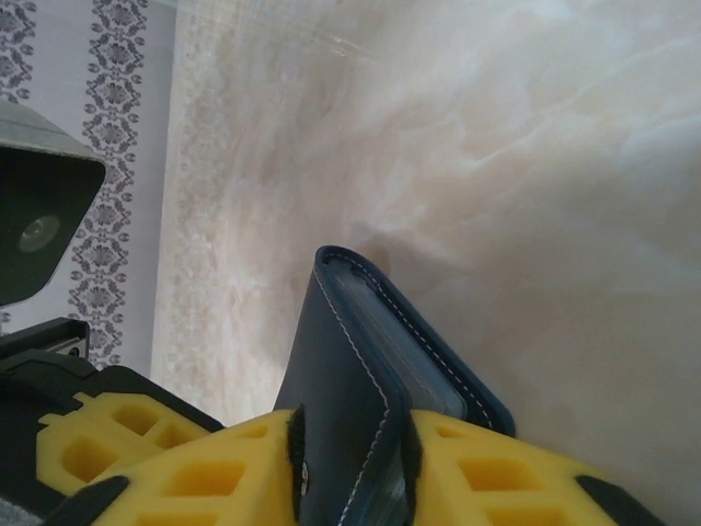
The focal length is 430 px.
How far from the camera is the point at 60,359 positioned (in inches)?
4.62

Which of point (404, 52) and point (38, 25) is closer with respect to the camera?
point (404, 52)

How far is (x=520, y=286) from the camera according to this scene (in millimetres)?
93

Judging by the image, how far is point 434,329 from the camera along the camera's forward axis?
4.54 inches

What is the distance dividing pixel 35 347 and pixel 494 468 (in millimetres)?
137

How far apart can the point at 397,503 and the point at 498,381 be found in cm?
3.7

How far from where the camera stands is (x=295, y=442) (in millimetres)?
83

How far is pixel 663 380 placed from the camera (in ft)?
0.226

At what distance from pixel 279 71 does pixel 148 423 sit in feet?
0.612

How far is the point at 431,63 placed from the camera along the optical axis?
0.404 ft

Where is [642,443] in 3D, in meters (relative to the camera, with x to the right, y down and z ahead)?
(0.048, 0.029, 0.071)

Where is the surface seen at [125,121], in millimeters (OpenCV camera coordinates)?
(-335, -218, 635)

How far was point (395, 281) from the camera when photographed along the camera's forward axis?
131 mm

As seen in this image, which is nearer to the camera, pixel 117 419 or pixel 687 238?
pixel 687 238

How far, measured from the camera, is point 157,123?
65.6 cm

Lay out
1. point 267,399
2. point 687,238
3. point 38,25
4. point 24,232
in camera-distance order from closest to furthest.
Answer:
1. point 687,238
2. point 24,232
3. point 267,399
4. point 38,25

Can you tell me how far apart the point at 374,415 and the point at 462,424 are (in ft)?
0.066

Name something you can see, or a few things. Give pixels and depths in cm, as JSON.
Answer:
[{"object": "folded card holder", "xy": [351, 362], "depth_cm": 10.6}]
